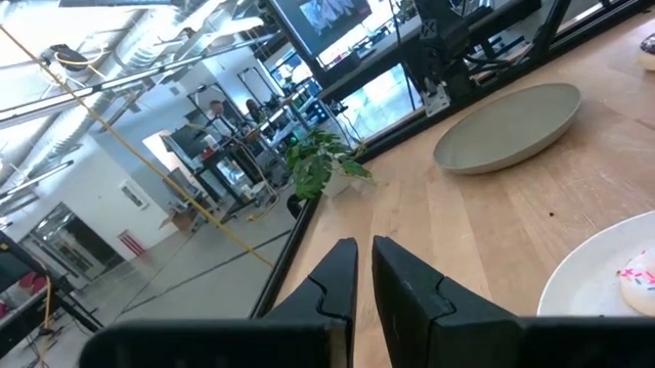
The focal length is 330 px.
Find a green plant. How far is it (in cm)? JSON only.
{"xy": [319, 151], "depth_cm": 63.8}
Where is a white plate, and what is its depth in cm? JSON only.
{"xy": [580, 292], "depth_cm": 22.5}
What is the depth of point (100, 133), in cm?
402.1
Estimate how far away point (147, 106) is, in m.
4.032
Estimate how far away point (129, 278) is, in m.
3.984
